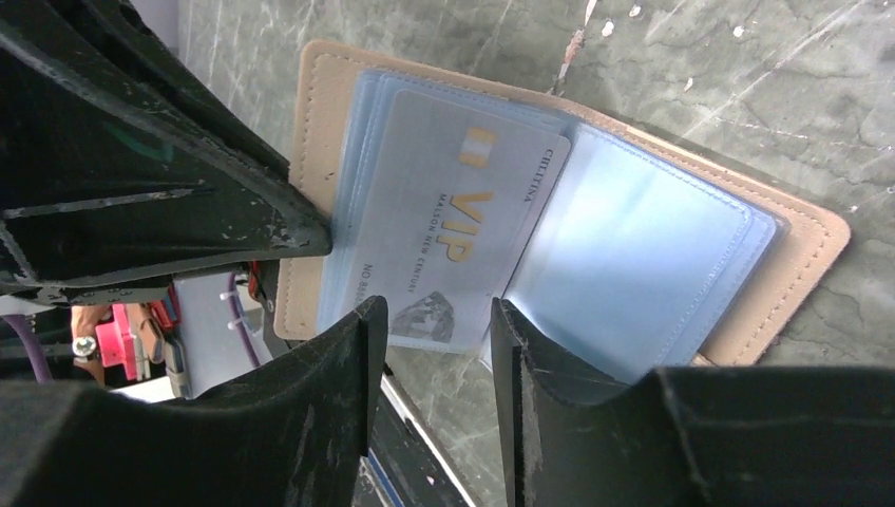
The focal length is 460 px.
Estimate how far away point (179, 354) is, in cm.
72.6
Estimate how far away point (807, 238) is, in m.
0.103
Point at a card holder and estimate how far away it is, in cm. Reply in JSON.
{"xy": [806, 250], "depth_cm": 10.3}
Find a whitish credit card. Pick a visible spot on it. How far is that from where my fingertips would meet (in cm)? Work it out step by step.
Where the fingertips would meet: pixel (438, 309), depth ≈ 14.9 cm
Whitish credit card: pixel (468, 164), depth ≈ 13.7 cm
Ahead = object depth − fingertip depth = 13.7 − 14.9 = -1.2 cm
Right of the fingertips ≈ 0.9 cm
Down from the fingertips ≈ -4.5 cm
Distance = √(ahead² + right² + down²) = √((-1.2)² + 0.9² + (-4.5)²) = 4.7 cm
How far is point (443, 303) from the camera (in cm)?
16.4
